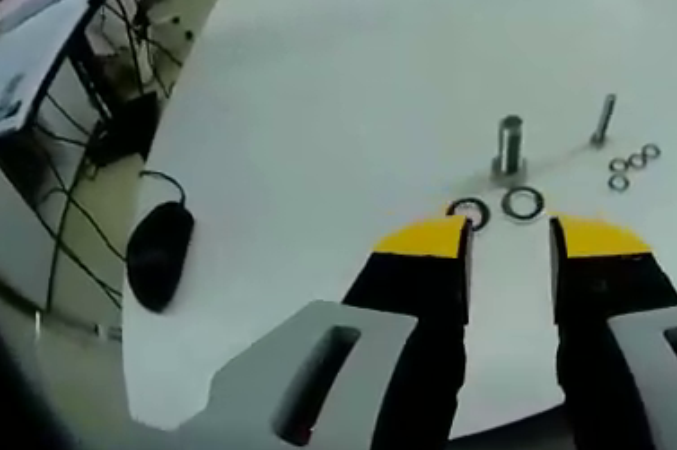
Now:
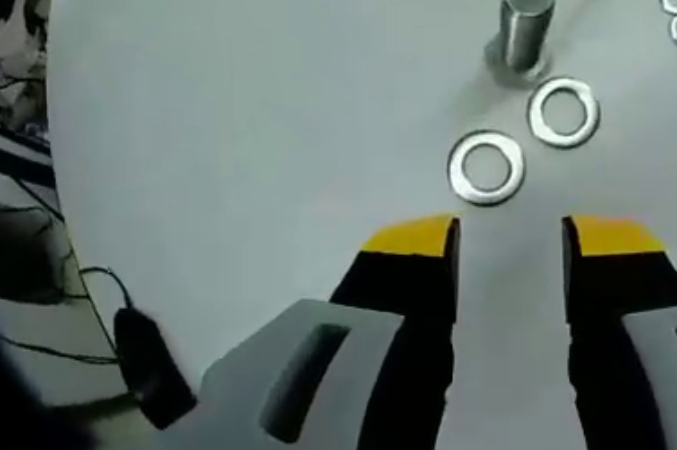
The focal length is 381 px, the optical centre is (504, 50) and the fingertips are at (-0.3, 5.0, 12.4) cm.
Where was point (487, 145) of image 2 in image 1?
[474, 208]
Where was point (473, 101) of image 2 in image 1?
[475, 185]
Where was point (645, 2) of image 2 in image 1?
[600, 161]
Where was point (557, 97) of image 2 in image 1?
[523, 196]
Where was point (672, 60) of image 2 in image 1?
[604, 196]
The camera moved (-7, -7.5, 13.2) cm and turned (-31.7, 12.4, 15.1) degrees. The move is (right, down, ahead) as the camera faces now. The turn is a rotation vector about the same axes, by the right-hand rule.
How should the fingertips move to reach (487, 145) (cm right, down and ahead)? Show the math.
In image 1: (474, 208)
Lens distortion: too large to triangulate
Depth ≈ 17.5 cm
Right of the camera = (x - centre x) * depth / focal length = (487 - 504) * 17.5 / 381 = -0.8 cm
Down from the camera = (y - centre y) * depth / focal length = (145 - 50) * 17.5 / 381 = 4.4 cm
Offset = (right, down, depth) - fingertips = (-0.8, 4.4, 17.5) - (-0.3, 5.0, 12.4) = (-0.5, -0.6, 5.1) cm
If I closed now, would that point be between the fingertips? no
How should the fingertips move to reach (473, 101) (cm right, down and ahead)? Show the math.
In image 1: (475, 185)
Lens distortion: too large to triangulate
Depth ≈ 18.3 cm
Right of the camera = (x - centre x) * depth / focal length = (473 - 504) * 18.3 / 381 = -1.5 cm
Down from the camera = (y - centre y) * depth / focal length = (101 - 50) * 18.3 / 381 = 2.4 cm
Offset = (right, down, depth) - fingertips = (-1.5, 2.4, 18.3) - (-0.3, 5.0, 12.4) = (-1.2, -2.6, 5.9) cm
If I closed now, would that point be between the fingertips? no
